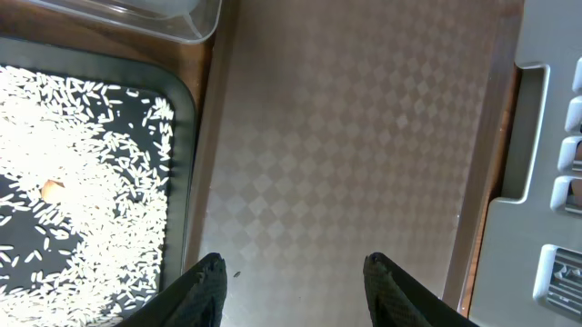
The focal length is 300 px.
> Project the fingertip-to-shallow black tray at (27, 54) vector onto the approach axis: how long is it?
9.5 centimetres in the pointing direction.
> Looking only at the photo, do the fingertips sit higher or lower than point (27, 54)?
In the photo, the fingertips appear lower than point (27, 54).
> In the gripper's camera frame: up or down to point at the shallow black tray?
Move up in the image.
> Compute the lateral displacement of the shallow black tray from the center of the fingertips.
14.1 centimetres to the left to line up with the shallow black tray.
